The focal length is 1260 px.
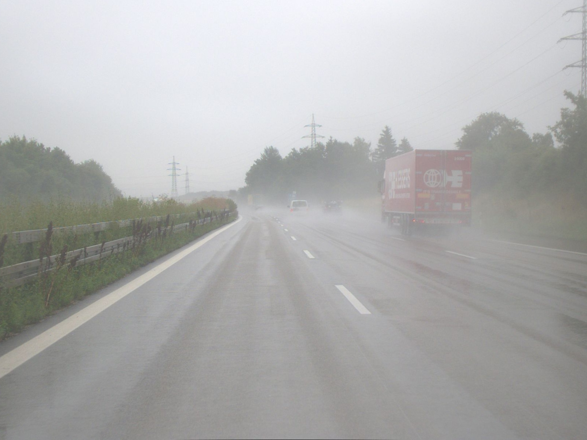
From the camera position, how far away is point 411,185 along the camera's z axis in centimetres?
5646

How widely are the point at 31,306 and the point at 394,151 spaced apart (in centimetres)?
4184

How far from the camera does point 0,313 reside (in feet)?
48.2

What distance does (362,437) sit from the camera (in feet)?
26.7

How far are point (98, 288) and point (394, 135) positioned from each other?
120ft

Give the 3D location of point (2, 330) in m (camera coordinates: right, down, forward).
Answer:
(-3.18, 1.20, 13.69)

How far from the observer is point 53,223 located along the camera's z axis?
21.4 metres

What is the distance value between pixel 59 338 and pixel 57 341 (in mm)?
310

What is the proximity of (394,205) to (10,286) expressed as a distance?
139 ft

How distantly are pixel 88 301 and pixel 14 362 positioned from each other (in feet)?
25.1

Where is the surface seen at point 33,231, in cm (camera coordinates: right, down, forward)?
(-407, 18, 1970)

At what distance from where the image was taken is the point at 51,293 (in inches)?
677

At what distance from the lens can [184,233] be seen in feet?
144

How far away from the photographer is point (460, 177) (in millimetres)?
56336

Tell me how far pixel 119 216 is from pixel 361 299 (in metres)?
12.9

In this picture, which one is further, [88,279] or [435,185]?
[435,185]

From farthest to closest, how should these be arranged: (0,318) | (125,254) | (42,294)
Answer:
(125,254) > (42,294) > (0,318)

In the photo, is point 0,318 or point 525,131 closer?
point 0,318

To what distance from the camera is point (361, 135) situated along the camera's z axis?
186 feet

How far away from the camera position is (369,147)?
56.6 metres

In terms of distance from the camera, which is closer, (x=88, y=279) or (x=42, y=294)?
(x=42, y=294)

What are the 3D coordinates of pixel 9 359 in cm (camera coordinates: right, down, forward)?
(-278, 136, 1229)

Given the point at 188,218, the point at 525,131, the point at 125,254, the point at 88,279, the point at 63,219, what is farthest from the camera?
the point at 525,131
